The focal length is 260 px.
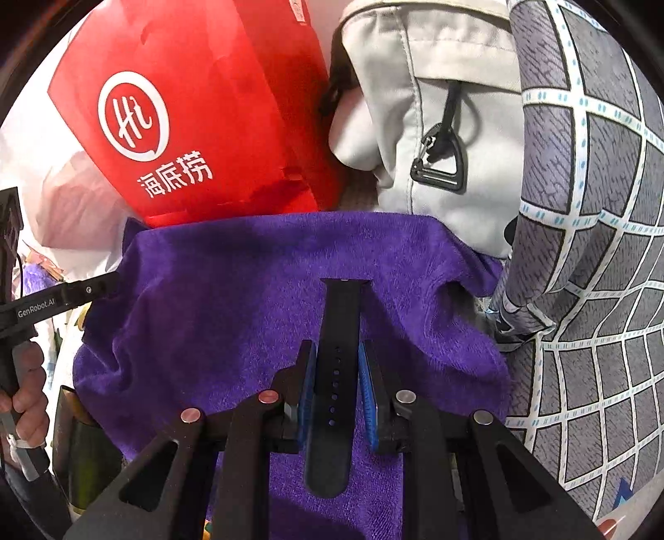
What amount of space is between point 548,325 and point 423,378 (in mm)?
68

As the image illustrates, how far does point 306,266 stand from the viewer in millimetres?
189

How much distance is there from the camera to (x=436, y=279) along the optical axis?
119 millimetres

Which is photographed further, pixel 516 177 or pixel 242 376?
pixel 242 376

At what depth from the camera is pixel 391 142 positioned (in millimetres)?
140

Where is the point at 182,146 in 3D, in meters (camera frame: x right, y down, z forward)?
(-0.109, -0.097, 0.137)

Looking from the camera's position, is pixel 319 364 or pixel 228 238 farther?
pixel 228 238

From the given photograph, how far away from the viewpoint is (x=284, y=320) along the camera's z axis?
0.173 m

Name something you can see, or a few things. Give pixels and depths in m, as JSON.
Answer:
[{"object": "black strap", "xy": [338, 353], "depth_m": 0.117}, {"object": "watch strap", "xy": [337, 374], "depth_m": 0.109}, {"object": "grey backpack", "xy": [448, 83], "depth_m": 0.091}, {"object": "purple towel", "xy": [233, 316], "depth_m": 0.184}]

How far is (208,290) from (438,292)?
7.23 inches

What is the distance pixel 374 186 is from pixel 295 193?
0.264 ft

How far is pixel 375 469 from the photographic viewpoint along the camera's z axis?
10.8cm

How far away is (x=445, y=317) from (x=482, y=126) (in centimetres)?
10.2

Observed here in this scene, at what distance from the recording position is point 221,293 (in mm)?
198

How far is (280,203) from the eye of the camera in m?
0.179

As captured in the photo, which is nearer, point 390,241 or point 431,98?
point 431,98

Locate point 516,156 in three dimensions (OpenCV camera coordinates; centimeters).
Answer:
(9.3, -6.6, 9.7)

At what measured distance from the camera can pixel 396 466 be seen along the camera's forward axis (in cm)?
10.6
